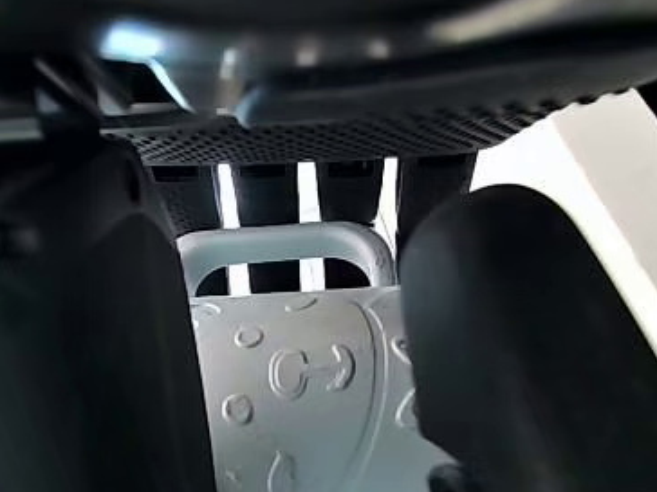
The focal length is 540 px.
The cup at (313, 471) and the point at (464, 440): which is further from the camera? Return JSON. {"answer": "cup at (313, 471)"}
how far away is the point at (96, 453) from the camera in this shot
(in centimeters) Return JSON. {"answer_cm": 4.5}
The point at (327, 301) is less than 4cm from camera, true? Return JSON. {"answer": false}
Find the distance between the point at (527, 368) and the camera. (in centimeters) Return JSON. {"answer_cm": 4.4}
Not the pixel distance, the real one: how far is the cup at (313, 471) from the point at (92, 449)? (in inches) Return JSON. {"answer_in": 1.6}
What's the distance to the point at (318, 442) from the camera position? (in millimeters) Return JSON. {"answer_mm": 81}
